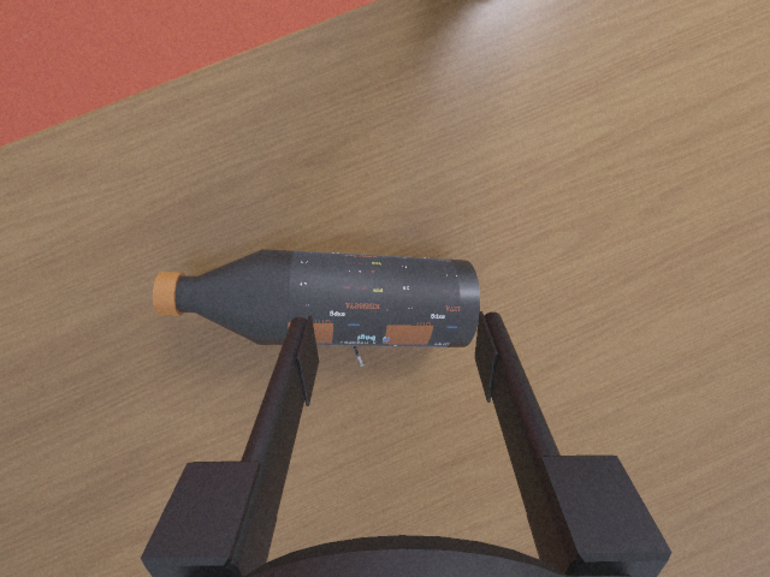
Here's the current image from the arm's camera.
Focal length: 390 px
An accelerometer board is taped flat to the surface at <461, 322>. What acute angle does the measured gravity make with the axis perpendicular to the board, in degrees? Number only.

7

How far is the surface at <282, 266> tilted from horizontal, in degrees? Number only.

55

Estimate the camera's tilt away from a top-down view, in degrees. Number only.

18

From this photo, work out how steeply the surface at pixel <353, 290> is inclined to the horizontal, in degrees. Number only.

28

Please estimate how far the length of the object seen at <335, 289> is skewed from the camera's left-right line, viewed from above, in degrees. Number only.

5

